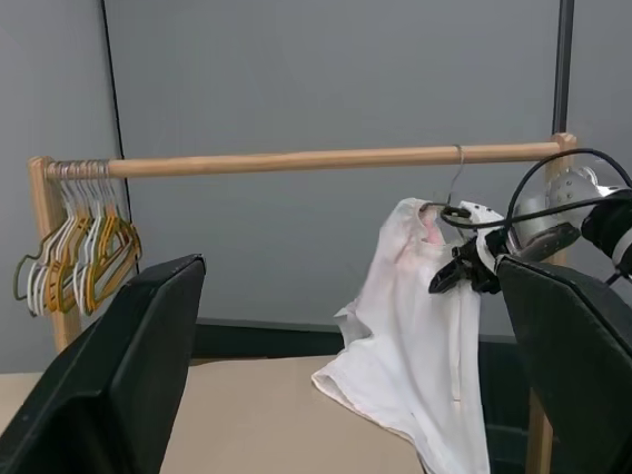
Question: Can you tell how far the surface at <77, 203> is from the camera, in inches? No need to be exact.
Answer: It's about 26 inches away.

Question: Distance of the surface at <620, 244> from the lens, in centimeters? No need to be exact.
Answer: Maybe 38 centimeters.

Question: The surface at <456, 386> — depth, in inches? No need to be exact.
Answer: 20 inches, roughly.

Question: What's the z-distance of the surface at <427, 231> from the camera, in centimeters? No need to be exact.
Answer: About 60 centimeters from the camera.

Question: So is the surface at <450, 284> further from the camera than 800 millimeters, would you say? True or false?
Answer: false

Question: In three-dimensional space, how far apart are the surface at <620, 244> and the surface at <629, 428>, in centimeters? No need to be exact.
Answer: 38 centimeters or so.

